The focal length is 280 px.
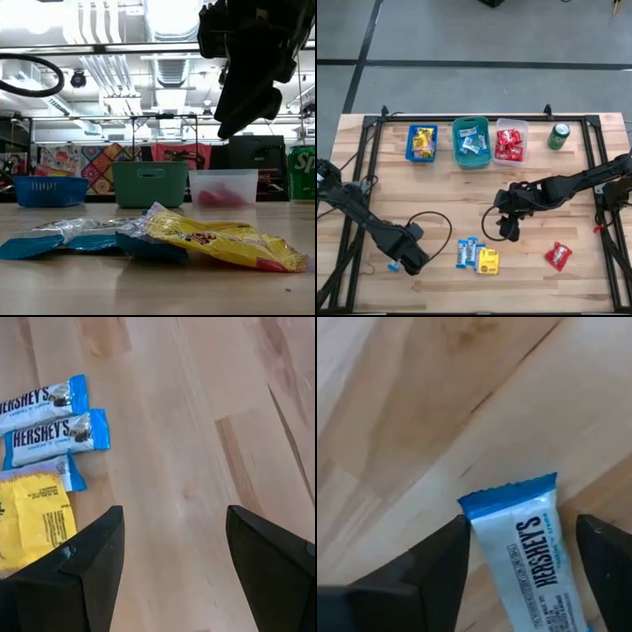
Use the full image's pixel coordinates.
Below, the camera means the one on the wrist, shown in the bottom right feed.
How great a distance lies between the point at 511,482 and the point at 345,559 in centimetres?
8.6

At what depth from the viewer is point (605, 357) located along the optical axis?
80 mm

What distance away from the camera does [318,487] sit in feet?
0.383

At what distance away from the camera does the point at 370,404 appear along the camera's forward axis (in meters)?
0.098

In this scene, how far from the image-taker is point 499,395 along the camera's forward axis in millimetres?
90

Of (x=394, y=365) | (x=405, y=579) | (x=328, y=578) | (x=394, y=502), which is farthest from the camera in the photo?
(x=328, y=578)

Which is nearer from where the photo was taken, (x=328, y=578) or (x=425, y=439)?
(x=425, y=439)

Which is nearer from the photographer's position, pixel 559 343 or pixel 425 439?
pixel 559 343

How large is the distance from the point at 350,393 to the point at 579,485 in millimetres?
84

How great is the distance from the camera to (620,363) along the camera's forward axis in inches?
3.14

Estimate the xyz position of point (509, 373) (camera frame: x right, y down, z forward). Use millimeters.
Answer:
(11, -31, 86)

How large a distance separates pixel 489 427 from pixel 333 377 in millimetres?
53

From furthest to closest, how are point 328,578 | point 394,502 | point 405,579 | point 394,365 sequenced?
point 328,578, point 394,502, point 394,365, point 405,579

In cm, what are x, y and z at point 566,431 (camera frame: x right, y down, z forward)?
(3.0, -1.4, 9.1)

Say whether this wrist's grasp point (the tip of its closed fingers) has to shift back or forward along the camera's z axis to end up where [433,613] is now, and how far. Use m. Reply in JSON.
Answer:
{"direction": "back", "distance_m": 0.042}

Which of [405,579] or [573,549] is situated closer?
[405,579]

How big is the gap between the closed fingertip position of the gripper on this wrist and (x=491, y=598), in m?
0.046

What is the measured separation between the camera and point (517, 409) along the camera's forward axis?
9.1cm

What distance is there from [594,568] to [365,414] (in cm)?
9.2

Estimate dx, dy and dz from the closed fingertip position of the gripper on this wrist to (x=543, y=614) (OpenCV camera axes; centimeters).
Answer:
(0.7, 3.5, 0.1)

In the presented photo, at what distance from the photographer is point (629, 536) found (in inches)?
3.18

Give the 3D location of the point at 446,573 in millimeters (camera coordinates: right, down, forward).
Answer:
(-7, 26, 75)

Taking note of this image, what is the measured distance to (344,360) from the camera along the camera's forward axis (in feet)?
0.304

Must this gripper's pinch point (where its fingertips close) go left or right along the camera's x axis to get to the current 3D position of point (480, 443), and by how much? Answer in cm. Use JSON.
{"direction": "left", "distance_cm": 1.8}

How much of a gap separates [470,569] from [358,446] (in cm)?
6.8

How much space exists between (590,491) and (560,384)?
0.040 m

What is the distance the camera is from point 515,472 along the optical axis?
0.101m
